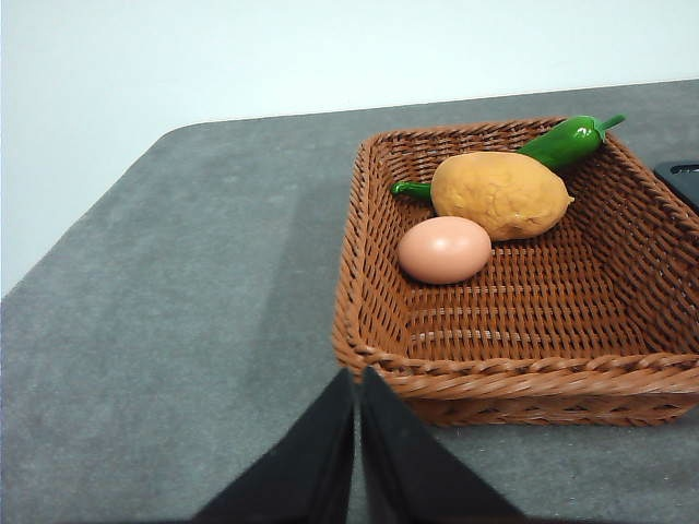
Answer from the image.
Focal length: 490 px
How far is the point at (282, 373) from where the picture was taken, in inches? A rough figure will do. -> The camera is 11 in from the point at (282, 373).
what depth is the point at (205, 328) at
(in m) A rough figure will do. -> Estimated at 0.33 m.
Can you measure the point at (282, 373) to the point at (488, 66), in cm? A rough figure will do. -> Around 56 cm.
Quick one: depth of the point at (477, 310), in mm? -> It's 302 mm away.
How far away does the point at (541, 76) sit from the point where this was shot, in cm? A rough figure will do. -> Close to 69 cm.
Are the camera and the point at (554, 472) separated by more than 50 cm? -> No
